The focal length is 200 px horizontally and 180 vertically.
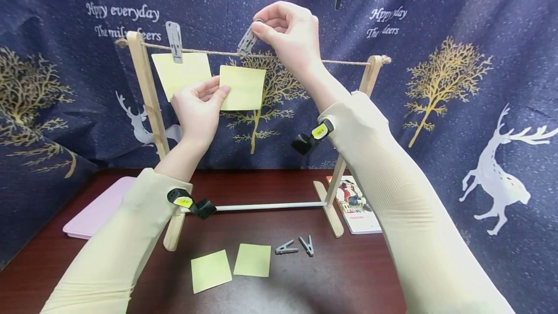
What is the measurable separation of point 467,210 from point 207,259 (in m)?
0.623

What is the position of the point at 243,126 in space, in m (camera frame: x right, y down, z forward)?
(-0.113, -0.107, 0.629)

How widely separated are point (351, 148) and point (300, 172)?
1.707 ft

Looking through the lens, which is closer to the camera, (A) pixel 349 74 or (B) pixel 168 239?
(B) pixel 168 239

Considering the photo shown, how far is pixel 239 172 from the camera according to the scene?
74.6 cm

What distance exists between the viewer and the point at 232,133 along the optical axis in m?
0.637

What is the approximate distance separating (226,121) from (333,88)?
1.422ft

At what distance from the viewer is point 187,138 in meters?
0.284

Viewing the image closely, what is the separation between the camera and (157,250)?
1.548 feet

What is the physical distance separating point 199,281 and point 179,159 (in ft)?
1.045

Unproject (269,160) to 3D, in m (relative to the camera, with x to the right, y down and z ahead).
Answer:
(-0.038, 0.012, 0.723)

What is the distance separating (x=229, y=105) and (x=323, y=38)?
343 mm

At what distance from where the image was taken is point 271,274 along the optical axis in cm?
45.6

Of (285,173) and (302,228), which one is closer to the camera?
(302,228)

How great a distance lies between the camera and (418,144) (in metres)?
0.726

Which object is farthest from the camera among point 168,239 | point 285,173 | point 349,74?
point 285,173

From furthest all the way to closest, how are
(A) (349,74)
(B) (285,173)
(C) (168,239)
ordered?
(B) (285,173)
(A) (349,74)
(C) (168,239)

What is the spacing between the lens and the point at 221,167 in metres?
0.717

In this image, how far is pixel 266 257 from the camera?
1.589 ft

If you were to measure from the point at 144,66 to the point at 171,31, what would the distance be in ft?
0.240

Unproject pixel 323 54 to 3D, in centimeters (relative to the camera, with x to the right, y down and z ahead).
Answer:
(11.1, -29.4, 52.2)

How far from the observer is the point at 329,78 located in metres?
0.258
